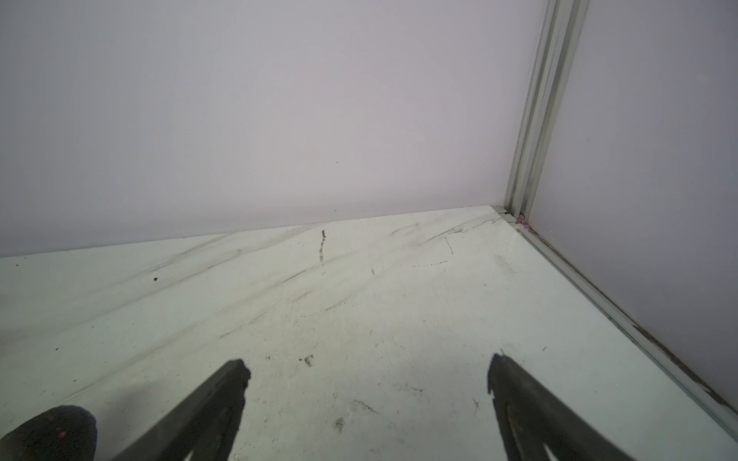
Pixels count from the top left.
Operator: Checking: how far is pixel (303, 297) from my camera right now? (Unit: mm) Use a full sentence.
Robot: The camera sees pixel (303, 297) at a depth of 296 millimeters.
Operator: Could you figure out which of pixel (477, 332) and pixel (366, 97) is farther away? Use a full sentence.
Robot: Comparing pixel (477, 332) with pixel (366, 97), the object at greater depth is pixel (366, 97).
Operator: Report the point-to-point distance between pixel (363, 284) and pixel (525, 189). (Unit: mm) Use a full sentence.
Robot: The distance of pixel (363, 284) from pixel (525, 189) is about 347 millimeters.
Operator: Between pixel (363, 284) and pixel (525, 189), which is further from where the shot was taken? Use a full sentence.
Robot: Depth comparison of pixel (525, 189) and pixel (363, 284): the farther is pixel (525, 189).
Operator: What's the length of the vector from pixel (303, 297) to pixel (98, 261)? (Unit: mm) Use a full sentence.
Robot: The real-world distance between pixel (303, 297) and pixel (98, 261) is approximately 329 millimeters.
Operator: Estimate depth: pixel (98, 261). (Unit: mm) Use a full sentence.
Robot: From where the picture was taken, pixel (98, 261) is about 377 millimeters away.
Operator: Estimate how far pixel (271, 320) lies from pixel (366, 97) in the physical scene. (Unit: mm) Use a full sentence.
Robot: The direct distance between pixel (366, 97) and pixel (271, 320) works out to 315 millimeters.
Operator: is pixel (271, 320) further away than 110 millimeters from cam
(yes/no)
Robot: Yes.
